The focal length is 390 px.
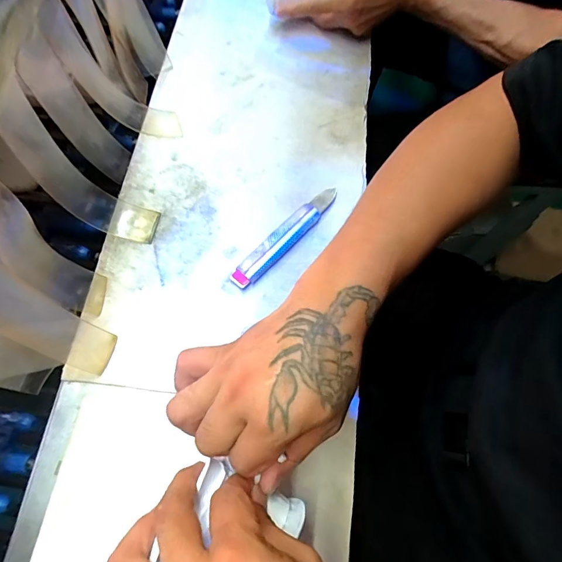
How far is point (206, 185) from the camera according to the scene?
480 mm

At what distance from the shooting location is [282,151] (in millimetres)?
496

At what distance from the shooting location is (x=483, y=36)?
473 millimetres

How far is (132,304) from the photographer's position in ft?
1.382

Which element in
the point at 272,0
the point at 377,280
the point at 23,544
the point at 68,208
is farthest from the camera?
the point at 272,0

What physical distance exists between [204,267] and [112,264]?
10.3 cm

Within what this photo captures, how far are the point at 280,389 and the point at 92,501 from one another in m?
0.248

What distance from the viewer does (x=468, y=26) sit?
0.467 m

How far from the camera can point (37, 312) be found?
0.350m

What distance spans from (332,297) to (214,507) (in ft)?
0.469

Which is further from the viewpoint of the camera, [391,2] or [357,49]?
[357,49]

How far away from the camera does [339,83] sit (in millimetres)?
546

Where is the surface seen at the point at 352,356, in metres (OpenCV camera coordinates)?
(0.046, 0.048, 0.254)

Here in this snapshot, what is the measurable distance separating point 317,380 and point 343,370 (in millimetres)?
21

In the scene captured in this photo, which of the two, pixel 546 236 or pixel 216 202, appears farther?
pixel 546 236

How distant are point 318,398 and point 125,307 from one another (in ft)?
0.871

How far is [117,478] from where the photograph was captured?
368 millimetres

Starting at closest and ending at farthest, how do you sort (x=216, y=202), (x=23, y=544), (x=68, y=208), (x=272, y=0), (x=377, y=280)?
1. (x=377, y=280)
2. (x=23, y=544)
3. (x=68, y=208)
4. (x=216, y=202)
5. (x=272, y=0)

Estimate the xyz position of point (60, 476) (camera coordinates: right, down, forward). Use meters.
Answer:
(-0.201, 0.178, 0.360)

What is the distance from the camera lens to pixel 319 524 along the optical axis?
1.144 feet

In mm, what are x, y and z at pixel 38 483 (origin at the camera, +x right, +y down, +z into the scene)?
(-222, 185, 360)

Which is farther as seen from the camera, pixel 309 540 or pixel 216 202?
pixel 216 202

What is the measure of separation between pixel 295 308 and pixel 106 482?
25.9 cm
